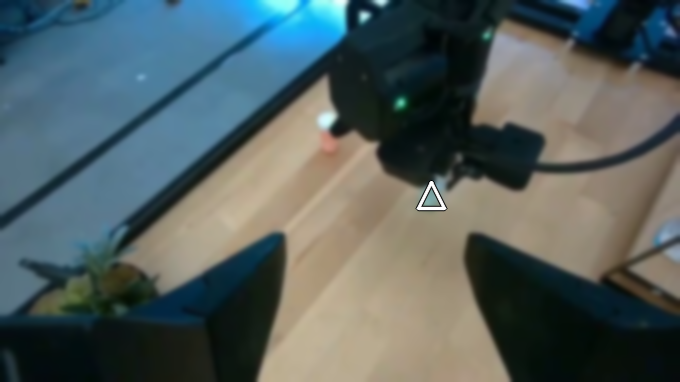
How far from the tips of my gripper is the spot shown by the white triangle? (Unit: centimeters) Approximately 36.7cm.
